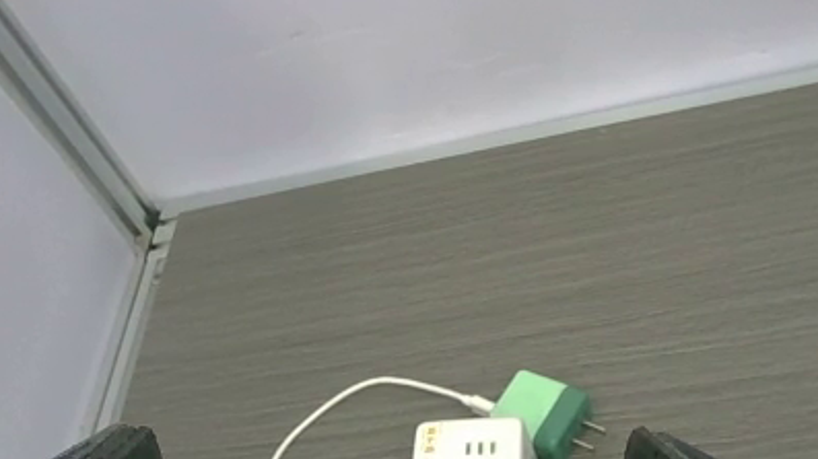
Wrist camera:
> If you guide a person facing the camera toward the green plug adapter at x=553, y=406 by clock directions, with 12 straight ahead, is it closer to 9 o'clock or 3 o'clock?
9 o'clock
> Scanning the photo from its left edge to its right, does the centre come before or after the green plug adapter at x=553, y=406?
before
